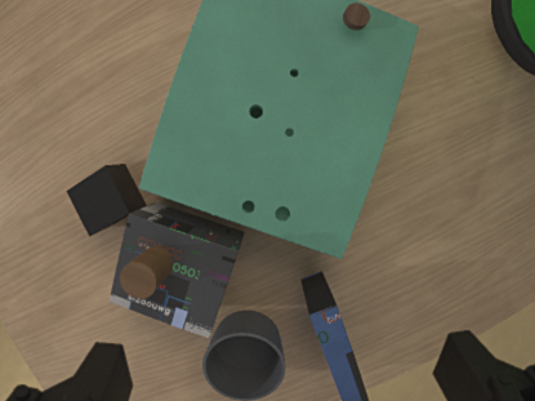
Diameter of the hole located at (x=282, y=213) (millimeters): 9
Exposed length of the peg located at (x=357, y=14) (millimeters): 8
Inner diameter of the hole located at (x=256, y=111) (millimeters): 8
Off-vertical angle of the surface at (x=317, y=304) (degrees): 1
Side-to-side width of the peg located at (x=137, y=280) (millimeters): 20
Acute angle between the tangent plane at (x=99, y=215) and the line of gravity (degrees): 90
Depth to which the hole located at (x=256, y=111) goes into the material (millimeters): 13
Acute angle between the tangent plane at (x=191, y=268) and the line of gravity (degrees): 90
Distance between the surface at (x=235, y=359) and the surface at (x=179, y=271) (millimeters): 101
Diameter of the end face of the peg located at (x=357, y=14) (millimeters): 15
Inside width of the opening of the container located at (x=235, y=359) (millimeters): 52
